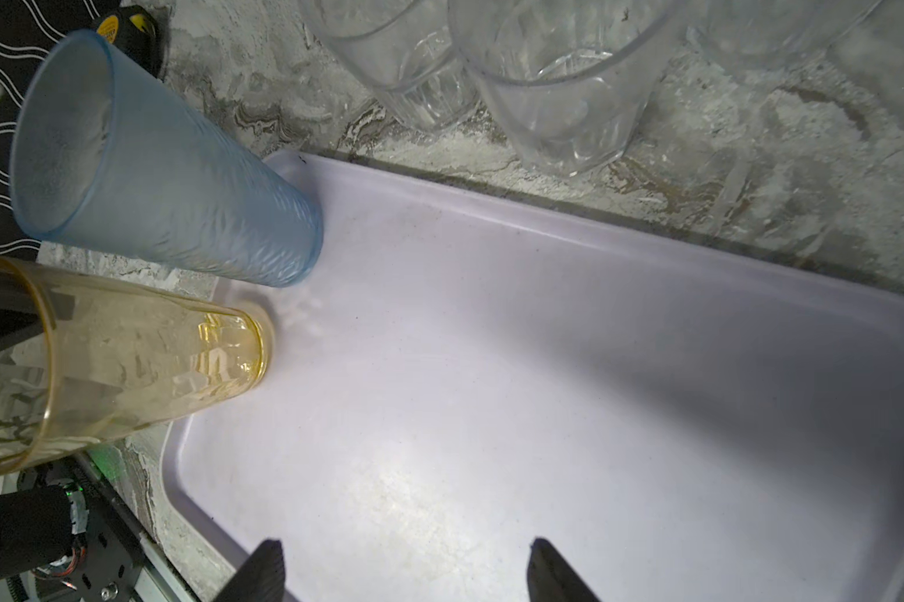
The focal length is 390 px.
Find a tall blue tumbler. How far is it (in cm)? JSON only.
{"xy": [134, 180], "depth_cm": 16.0}
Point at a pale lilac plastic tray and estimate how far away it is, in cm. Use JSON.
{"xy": [708, 415], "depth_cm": 17.4}
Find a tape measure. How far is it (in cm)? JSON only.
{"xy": [126, 25], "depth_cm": 35.6}
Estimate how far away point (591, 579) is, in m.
0.188
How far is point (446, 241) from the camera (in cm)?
23.5
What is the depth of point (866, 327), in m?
0.155
